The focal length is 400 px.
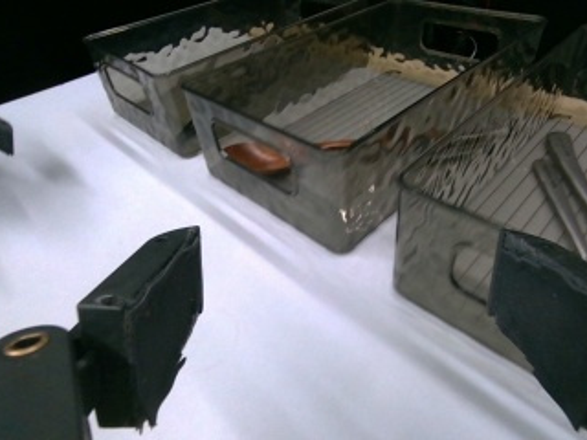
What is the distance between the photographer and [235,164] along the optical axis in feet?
0.934

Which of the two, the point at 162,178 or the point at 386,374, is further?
the point at 162,178

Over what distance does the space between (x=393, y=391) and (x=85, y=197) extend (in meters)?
0.281

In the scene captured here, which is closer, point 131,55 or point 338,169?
point 338,169

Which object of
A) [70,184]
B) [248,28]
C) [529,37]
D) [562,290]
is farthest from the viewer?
[248,28]

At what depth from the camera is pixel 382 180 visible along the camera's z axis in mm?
238

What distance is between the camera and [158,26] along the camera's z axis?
1.428 ft

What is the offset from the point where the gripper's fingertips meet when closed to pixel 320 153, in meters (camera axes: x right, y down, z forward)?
(0.001, -0.041, 0.092)

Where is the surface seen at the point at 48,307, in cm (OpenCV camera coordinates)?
(-15.0, 5.3, 24.8)

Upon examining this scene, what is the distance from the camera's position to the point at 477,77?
0.263 m

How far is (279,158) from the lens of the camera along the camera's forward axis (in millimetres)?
311

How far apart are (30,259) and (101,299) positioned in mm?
268

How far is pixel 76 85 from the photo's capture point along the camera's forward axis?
0.521 m

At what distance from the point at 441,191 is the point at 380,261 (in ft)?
0.178

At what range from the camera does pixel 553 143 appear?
0.302m

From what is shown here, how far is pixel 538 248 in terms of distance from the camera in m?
0.080

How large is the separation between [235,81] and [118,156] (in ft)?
0.455

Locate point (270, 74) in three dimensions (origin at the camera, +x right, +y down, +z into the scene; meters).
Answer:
(-0.019, -0.123, 0.336)

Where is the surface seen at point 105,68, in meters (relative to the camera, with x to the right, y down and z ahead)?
(-0.178, -0.143, 0.381)

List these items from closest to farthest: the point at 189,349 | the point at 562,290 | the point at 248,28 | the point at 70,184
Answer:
the point at 562,290
the point at 189,349
the point at 70,184
the point at 248,28

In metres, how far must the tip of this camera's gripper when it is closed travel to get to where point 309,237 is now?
0.151

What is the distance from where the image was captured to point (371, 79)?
1.418ft

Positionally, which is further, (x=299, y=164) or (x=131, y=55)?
(x=131, y=55)

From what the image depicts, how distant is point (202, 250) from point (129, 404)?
20.6 cm

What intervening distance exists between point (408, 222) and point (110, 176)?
269 millimetres

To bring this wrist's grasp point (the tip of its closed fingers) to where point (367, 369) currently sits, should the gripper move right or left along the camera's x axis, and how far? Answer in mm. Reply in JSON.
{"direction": "right", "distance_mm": 24}

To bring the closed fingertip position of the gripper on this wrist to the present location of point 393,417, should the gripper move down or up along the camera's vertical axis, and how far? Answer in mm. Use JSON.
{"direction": "down", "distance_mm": 80}
